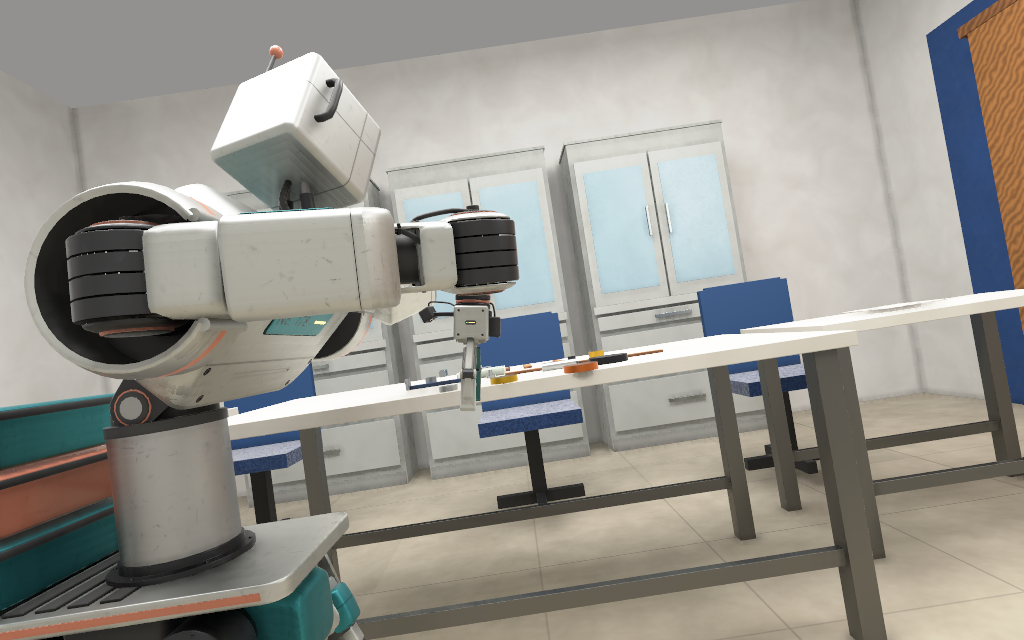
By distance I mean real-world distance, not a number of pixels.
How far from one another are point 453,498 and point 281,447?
994mm

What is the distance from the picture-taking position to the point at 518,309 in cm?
363.4

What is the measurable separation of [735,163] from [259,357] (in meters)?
4.043

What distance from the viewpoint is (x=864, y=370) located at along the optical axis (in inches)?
158.80

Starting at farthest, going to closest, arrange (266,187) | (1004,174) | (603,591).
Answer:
(1004,174) → (603,591) → (266,187)

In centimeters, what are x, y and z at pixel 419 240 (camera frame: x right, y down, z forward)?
(-10.3, -8.9, 61.9)

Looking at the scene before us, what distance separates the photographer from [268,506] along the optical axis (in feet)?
8.177

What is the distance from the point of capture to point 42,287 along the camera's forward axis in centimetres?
56.6

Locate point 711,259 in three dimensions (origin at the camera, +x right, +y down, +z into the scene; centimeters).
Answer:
(131.1, -39.8, 364.3)

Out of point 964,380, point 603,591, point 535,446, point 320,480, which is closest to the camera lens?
point 603,591

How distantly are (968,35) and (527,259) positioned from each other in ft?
9.050

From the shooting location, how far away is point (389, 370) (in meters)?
3.637

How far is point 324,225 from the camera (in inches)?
20.78

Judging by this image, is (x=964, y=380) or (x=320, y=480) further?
(x=964, y=380)

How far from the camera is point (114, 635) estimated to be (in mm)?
721

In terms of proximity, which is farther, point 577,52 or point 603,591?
point 577,52

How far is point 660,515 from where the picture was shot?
7.603 feet

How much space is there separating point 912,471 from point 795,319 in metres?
1.816

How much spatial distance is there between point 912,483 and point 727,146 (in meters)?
3.015

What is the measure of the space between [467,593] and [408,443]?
2009 millimetres

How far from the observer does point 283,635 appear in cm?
77.8

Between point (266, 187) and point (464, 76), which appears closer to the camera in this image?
point (266, 187)

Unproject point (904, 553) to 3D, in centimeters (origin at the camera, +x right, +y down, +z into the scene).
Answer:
(118.8, 70.7, 167.7)
